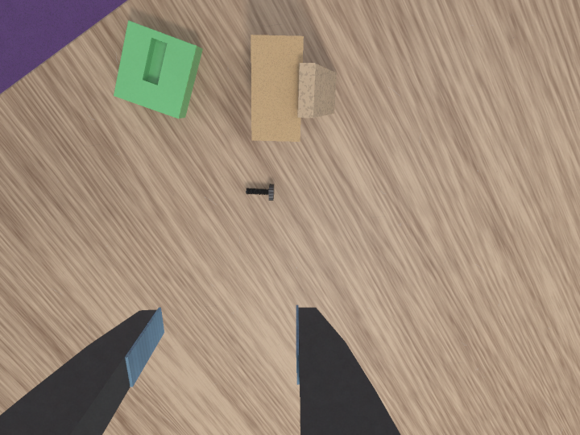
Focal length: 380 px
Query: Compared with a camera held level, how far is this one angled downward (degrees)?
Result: 72
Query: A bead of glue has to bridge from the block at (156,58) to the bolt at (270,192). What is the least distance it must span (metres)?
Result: 0.103
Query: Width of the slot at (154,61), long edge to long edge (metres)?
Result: 0.016
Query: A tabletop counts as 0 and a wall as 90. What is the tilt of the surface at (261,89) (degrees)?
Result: 0
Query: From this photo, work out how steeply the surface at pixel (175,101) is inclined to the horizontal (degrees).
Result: 0
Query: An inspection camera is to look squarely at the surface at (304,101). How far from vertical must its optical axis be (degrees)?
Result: 14
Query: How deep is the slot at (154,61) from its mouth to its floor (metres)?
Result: 0.013
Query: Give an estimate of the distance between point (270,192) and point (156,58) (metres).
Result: 0.182
